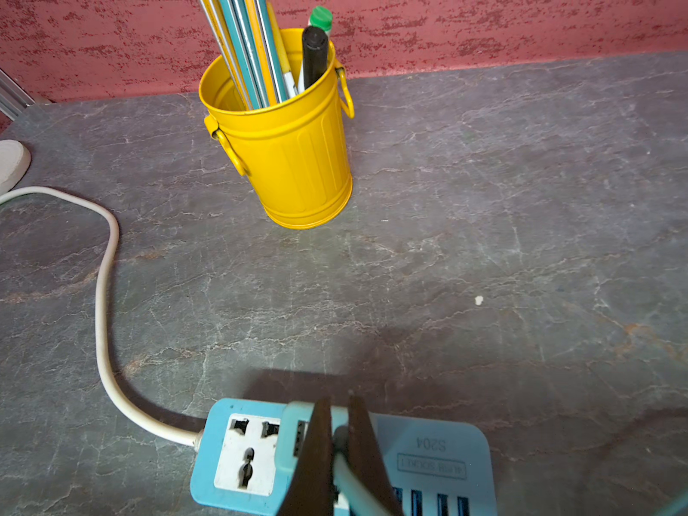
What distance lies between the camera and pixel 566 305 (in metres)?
0.206

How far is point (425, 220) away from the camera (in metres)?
0.256

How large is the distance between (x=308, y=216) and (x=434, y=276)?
11.6cm

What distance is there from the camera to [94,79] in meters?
0.450

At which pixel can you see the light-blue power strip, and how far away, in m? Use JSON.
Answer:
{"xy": [439, 460], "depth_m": 0.150}

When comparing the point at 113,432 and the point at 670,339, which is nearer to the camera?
the point at 670,339

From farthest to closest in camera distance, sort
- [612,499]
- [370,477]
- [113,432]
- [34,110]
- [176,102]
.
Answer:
1. [34,110]
2. [176,102]
3. [113,432]
4. [612,499]
5. [370,477]

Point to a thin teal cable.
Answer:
(356,489)

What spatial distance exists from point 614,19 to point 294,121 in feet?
1.258

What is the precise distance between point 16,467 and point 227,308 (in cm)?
17.1

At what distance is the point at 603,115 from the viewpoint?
0.283 meters

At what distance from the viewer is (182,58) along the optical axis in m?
0.405

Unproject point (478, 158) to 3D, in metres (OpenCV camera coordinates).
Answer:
(0.131, -0.090, 0.280)

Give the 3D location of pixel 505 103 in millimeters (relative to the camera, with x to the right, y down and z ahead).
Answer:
(174, -155, 309)

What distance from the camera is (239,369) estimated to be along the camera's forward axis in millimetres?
217

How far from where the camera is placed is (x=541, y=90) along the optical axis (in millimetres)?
311

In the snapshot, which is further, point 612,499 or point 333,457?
point 612,499

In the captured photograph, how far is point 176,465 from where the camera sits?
0.193m

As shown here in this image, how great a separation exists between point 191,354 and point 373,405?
14.4 cm
